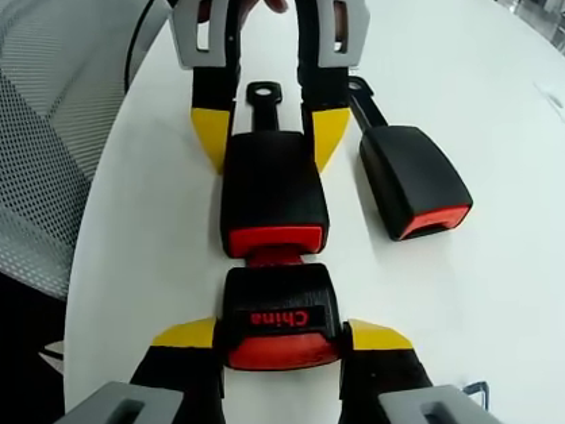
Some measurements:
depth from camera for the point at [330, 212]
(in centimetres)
roughly 16.6 centimetres

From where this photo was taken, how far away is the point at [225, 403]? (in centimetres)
roughly 10.7 centimetres

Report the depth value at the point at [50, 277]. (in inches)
roughly 5.0 inches

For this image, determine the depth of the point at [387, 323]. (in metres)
roughly 0.131 metres

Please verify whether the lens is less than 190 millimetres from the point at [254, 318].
yes

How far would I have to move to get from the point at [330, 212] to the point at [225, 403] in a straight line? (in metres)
roughly 0.117 metres

